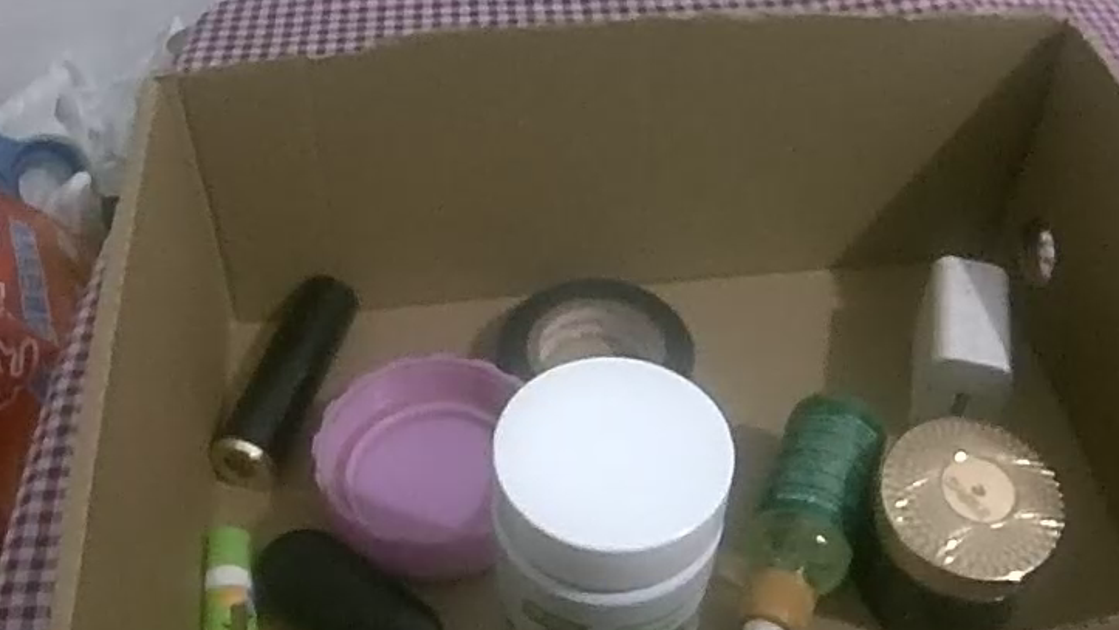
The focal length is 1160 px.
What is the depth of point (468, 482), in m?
0.350
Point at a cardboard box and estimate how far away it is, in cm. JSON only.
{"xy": [782, 172], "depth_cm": 37.4}
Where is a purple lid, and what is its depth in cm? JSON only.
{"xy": [403, 451], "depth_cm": 35.3}
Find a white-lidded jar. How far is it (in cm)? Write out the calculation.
Location: (609, 451)
Endpoints: (496, 527), (722, 527)
Apparent span = 722 - 496 = 226 px
Actual span ~ 4.6 cm
Depth = focal length * actual span / apparent span = 1160 * 4.6 / 226 = 23.6 cm
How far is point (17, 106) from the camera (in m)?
1.062
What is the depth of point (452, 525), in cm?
33.4
